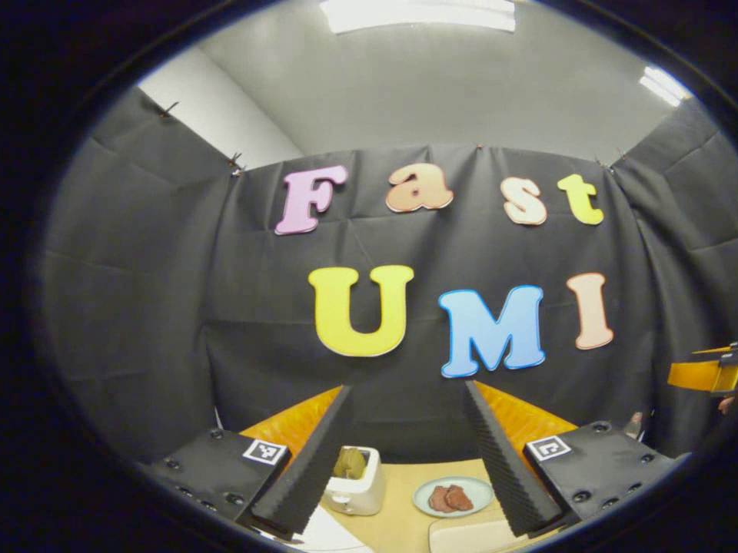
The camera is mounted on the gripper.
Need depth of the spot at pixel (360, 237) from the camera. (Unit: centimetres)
85.6 centimetres.

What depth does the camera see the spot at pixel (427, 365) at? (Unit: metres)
0.702 metres.

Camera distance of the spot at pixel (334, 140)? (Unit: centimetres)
214.0 centimetres.

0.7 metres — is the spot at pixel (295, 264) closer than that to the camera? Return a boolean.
False

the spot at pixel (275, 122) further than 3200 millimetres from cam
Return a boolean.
False

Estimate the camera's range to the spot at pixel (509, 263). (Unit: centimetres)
72.2 centimetres.

